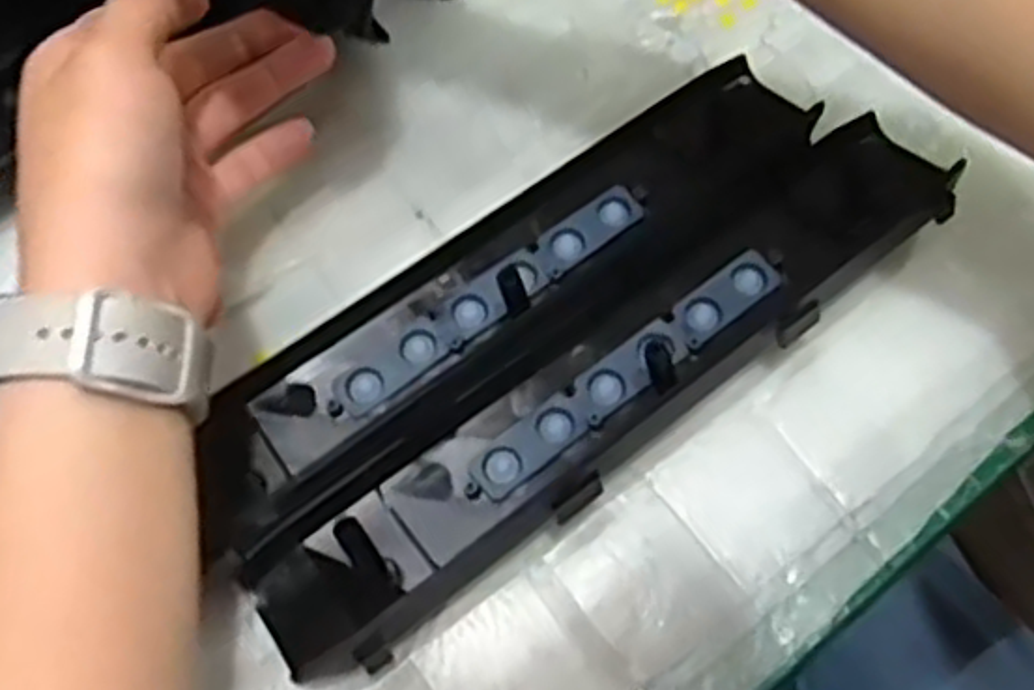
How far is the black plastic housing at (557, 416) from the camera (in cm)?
36.2
